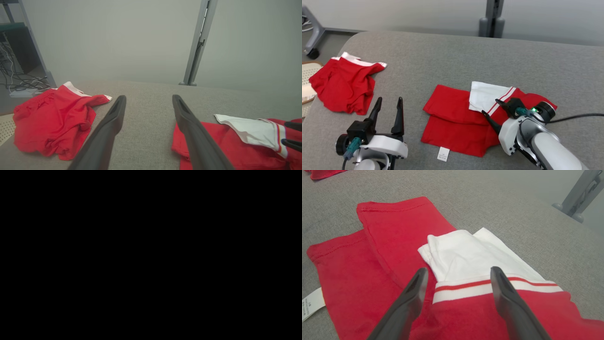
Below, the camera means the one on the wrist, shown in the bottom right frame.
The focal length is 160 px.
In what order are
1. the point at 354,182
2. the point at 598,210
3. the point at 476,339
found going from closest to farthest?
the point at 476,339
the point at 354,182
the point at 598,210

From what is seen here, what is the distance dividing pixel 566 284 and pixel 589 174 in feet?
1.478

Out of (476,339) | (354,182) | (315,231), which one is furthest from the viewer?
(354,182)

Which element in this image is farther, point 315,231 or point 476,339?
point 315,231

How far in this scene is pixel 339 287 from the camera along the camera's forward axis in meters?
0.173

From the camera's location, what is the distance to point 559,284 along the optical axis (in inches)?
7.26

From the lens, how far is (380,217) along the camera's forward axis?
210 millimetres

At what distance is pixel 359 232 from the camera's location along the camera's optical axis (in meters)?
0.216

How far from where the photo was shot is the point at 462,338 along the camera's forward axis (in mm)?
96

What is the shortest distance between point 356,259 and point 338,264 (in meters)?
0.021

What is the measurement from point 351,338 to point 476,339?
0.126 meters

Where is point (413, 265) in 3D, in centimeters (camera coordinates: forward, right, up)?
(16.4, -4.1, -1.1)

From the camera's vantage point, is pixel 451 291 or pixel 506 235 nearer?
pixel 451 291

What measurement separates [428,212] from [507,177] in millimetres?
536

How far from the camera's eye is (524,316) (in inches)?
2.64

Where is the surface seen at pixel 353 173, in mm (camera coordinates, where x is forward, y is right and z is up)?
(311, -198, 162)

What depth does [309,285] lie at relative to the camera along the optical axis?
181mm

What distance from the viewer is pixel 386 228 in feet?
0.658

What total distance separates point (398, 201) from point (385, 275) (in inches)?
5.43

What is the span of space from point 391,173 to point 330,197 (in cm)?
11.9

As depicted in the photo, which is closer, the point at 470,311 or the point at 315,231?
the point at 470,311

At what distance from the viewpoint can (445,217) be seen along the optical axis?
24.3cm

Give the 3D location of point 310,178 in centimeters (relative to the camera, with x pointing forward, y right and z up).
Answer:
(30.0, -27.7, 14.9)
